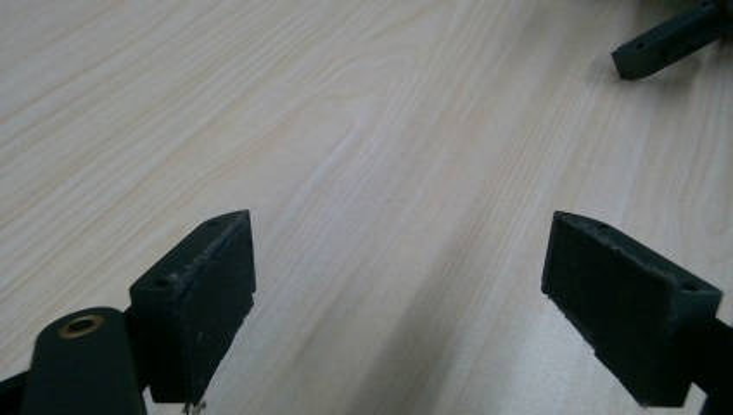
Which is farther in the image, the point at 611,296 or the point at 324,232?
the point at 324,232

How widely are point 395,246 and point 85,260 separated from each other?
12.1 cm

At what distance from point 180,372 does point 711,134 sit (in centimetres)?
24.7

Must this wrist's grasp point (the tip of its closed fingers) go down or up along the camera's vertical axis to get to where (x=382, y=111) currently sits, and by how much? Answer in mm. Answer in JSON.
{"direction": "up", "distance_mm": 55}

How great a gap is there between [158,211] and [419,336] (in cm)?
11.6

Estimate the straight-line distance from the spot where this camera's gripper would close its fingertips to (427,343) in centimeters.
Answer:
4.7

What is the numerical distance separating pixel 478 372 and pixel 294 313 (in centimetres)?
6.8

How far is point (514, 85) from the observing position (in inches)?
7.89

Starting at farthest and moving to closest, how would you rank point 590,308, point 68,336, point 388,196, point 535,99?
point 535,99
point 388,196
point 590,308
point 68,336

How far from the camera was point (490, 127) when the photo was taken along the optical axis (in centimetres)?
18.5

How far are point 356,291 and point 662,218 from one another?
0.136 meters

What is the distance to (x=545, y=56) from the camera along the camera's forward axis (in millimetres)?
214

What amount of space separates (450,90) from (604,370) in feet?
0.464

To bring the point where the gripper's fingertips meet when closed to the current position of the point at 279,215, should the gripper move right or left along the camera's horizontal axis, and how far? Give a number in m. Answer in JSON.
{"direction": "left", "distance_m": 0.046}

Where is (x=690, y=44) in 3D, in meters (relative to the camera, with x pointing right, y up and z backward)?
(0.155, 0.078, -0.178)

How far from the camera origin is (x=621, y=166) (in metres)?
0.175

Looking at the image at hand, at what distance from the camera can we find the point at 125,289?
139 millimetres

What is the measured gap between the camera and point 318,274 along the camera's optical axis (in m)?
0.144

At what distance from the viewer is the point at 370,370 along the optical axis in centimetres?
12.8

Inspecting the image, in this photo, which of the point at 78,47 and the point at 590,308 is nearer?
the point at 590,308

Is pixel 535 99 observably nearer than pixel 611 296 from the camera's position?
No

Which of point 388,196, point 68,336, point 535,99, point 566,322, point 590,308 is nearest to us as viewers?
point 68,336

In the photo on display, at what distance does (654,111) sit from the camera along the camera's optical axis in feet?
0.634

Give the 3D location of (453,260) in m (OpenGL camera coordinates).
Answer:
(0.035, -0.021, -0.149)

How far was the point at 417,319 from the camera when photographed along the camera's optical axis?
13.7cm

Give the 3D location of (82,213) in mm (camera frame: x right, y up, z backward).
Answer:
(-118, -2, -154)

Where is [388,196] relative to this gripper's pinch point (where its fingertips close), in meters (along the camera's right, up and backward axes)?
(0.000, 0.012, -0.049)
